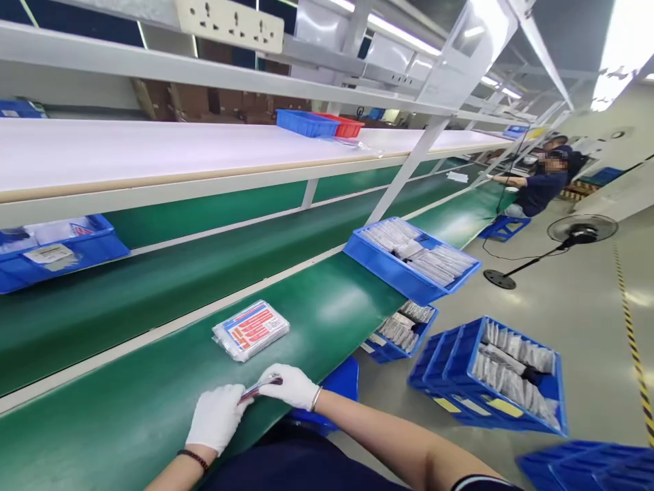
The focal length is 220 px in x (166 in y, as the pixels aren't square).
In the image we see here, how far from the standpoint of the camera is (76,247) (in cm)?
61.2

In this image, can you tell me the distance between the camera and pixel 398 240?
0.995m

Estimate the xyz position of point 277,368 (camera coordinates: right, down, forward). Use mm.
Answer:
(-104, 340, 440)

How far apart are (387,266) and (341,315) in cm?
31.8

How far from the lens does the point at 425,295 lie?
852 mm

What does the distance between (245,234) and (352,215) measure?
2.703 ft

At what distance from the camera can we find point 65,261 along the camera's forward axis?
1.986 ft

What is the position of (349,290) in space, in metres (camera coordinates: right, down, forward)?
(0.087, 0.242, 0.887)

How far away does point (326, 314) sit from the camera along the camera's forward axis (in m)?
0.787

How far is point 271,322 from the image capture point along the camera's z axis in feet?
1.957

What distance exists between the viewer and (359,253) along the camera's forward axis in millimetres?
990

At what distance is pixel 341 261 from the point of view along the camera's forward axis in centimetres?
102.8

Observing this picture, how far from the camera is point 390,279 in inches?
36.77

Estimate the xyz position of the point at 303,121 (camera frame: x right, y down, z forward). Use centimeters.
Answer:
(-7.7, -50.9, 66.9)

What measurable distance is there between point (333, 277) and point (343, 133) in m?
0.716

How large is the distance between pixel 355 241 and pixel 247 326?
620mm

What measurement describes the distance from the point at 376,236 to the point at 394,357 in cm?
93.7
